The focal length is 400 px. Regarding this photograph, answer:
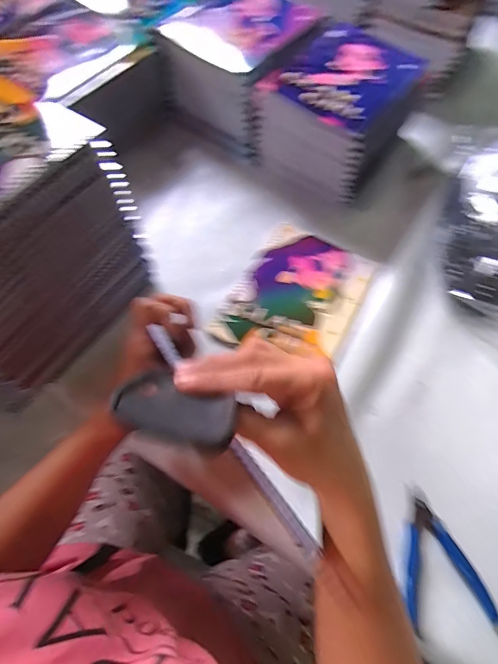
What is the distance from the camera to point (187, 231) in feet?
1.744

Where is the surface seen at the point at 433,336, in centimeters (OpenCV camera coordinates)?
(22.4, 0.6, 48.0)

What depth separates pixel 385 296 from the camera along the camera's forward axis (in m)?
0.497

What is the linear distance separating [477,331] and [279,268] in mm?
251

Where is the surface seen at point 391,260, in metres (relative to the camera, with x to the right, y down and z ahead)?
(0.188, -0.094, 0.522)

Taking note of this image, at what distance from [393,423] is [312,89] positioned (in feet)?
1.382

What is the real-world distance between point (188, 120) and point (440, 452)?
552 mm

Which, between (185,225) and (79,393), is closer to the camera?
(79,393)

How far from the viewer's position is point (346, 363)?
1.497 feet

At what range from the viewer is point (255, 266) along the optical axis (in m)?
0.509

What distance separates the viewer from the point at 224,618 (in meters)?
0.458

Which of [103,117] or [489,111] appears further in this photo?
[489,111]

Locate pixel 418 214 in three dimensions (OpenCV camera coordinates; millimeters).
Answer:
(236, -163, 550)

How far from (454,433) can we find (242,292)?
288 mm

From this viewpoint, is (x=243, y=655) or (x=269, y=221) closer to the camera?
(x=243, y=655)

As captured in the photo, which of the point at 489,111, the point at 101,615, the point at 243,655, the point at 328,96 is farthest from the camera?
the point at 489,111

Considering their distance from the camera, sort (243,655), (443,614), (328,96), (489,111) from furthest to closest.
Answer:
(489,111) → (328,96) → (243,655) → (443,614)

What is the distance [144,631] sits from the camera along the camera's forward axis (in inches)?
11.96

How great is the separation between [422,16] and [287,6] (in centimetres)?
20.3

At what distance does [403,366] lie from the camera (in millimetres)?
464

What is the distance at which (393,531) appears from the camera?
378 mm

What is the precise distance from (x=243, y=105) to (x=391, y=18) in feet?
0.975

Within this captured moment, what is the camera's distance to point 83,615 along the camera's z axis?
0.272 meters
